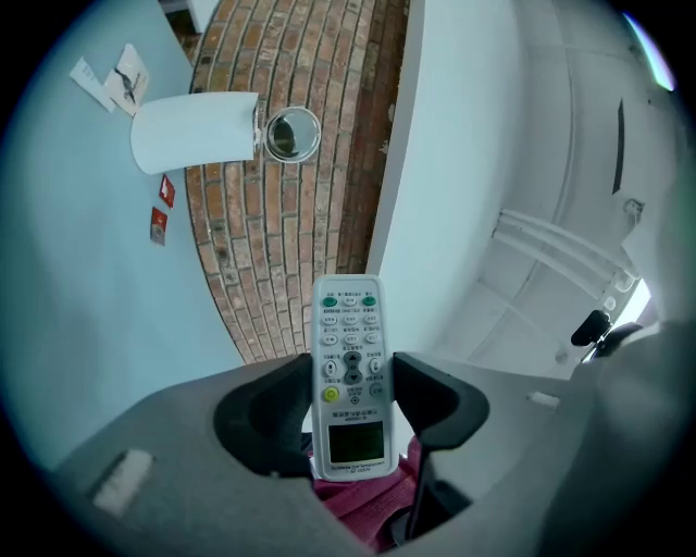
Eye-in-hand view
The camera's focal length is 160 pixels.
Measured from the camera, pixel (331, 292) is 9.6 cm away.
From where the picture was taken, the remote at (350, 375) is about 8.0 cm away.
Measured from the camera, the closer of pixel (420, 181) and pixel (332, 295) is pixel (332, 295).
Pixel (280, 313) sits 71.2 cm from the camera.
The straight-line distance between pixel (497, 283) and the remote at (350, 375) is 224.1 cm.
